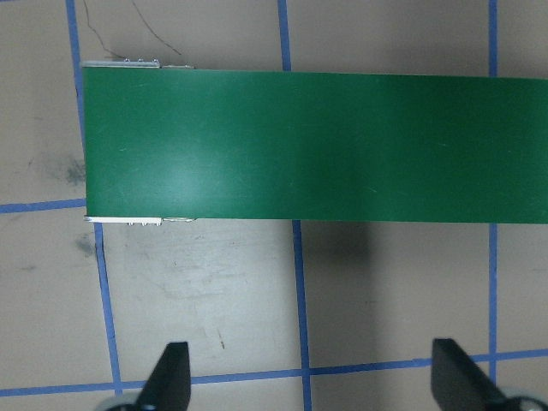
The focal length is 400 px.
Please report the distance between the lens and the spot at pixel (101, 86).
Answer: Around 0.396 metres.
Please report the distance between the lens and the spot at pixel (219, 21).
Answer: Around 0.457 metres.
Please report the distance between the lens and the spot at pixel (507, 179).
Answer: Around 0.417 metres.
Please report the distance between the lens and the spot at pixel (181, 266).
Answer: Around 0.490 metres.
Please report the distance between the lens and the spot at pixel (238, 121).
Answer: Around 0.405 metres.
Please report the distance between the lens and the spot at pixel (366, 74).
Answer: Around 0.406 metres.
